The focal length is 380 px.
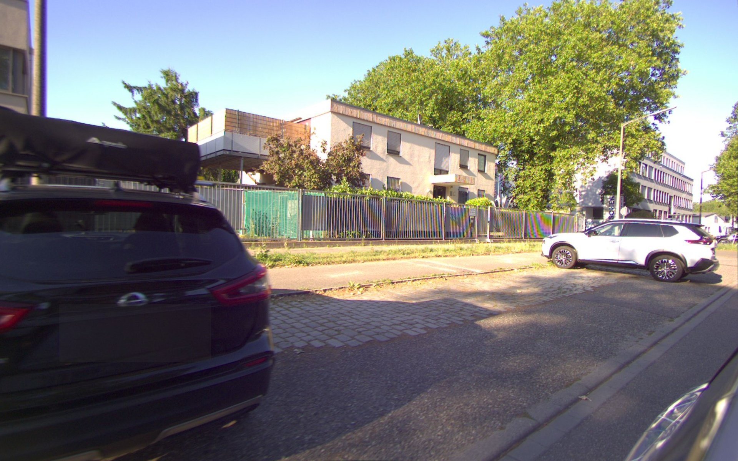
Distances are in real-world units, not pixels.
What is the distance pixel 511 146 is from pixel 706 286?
27.9 m

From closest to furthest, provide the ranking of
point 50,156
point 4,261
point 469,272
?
point 4,261 < point 50,156 < point 469,272

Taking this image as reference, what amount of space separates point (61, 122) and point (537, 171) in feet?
108

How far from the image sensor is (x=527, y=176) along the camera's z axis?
3248 cm

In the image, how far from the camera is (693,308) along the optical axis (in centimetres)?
708

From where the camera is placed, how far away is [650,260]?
35.8ft

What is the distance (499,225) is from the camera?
22.8 m

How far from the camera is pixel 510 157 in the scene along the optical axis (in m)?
31.8

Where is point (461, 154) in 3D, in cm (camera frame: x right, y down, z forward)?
(723, -513, 2832)

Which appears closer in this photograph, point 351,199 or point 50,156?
point 50,156

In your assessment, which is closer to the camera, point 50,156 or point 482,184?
point 50,156

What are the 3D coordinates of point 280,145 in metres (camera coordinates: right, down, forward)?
(-3.74, -3.45, 17.01)

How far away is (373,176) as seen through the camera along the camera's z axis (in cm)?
2272

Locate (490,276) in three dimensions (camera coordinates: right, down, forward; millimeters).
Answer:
(3253, 1245, 9811)

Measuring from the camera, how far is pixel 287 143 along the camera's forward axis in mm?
16955

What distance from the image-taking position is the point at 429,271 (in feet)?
30.7

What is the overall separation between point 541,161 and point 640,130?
25.0ft

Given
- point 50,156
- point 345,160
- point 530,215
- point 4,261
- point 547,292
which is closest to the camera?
point 4,261

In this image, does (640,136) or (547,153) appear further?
(547,153)

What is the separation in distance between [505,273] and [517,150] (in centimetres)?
2459

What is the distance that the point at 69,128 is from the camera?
7.45ft

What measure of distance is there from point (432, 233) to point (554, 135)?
16755 mm

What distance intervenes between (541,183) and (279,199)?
25854 millimetres
